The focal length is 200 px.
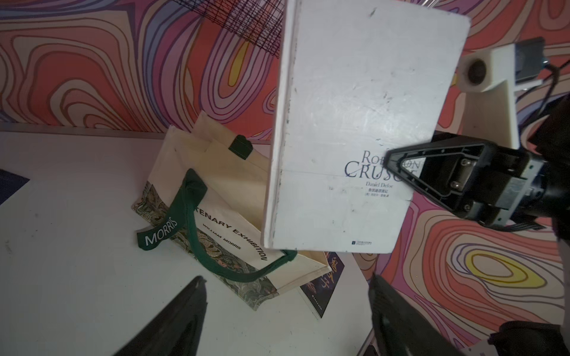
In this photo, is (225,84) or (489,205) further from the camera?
(225,84)

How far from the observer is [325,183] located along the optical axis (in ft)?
0.666

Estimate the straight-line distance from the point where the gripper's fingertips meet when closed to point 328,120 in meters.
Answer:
0.136

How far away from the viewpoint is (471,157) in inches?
7.30

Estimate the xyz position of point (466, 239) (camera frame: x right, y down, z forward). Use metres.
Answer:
(0.537, 0.179, 0.591)

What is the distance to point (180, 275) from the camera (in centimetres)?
40.1

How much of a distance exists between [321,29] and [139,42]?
0.403m

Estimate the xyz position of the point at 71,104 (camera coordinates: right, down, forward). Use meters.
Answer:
(-0.436, -0.134, 0.405)

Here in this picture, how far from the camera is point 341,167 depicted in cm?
19.8

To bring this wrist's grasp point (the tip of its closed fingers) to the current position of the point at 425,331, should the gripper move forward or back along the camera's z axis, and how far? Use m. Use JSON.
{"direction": "back", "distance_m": 0.033}

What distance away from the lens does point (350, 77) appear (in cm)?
17.2

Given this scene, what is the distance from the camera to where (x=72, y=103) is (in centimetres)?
40.5

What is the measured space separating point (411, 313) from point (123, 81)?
57.1 centimetres

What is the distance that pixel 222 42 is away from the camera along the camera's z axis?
0.461 m

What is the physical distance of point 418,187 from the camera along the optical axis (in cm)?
19.9

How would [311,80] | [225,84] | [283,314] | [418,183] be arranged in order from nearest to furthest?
[311,80], [418,183], [283,314], [225,84]

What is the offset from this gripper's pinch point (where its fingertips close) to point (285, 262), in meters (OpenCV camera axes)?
(0.000, 0.079, 0.221)

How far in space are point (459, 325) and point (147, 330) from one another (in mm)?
897

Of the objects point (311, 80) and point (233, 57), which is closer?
point (311, 80)

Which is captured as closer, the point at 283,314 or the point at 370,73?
the point at 370,73

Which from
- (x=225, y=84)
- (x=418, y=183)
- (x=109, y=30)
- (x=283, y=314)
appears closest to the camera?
(x=418, y=183)

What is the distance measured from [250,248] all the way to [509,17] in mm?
836

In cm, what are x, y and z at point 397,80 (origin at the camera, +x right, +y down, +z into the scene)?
(9.9, -7.8, 17.7)

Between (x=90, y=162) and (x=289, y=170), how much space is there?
0.457m

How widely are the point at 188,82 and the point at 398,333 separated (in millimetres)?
574

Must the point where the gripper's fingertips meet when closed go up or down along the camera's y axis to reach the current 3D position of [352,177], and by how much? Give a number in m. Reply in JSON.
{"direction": "up", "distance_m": 0.048}

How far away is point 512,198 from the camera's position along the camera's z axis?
17.4 cm
